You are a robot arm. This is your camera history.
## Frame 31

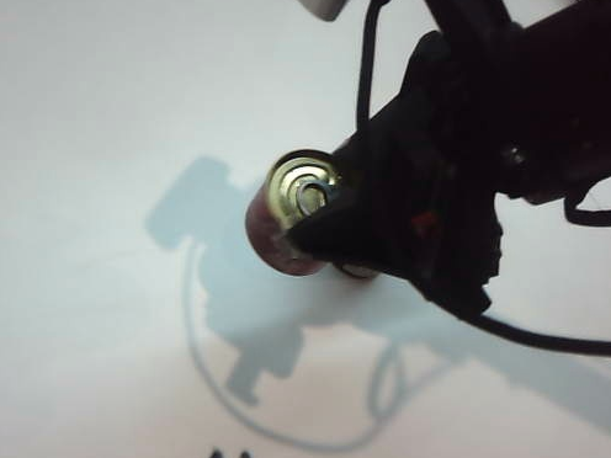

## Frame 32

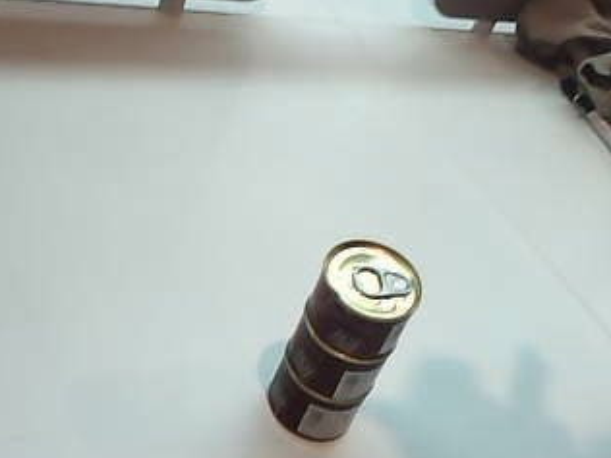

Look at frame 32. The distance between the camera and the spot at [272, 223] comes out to 0.637 m.
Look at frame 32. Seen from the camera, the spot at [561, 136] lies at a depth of 0.899 m.
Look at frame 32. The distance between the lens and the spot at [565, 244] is 0.745 m.
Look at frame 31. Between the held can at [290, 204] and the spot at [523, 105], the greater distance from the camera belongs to the held can at [290, 204].
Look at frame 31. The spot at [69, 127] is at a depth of 0.378 m.
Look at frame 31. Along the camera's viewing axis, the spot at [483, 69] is 0.185 m out.
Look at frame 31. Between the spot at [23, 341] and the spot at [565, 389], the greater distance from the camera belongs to the spot at [565, 389].
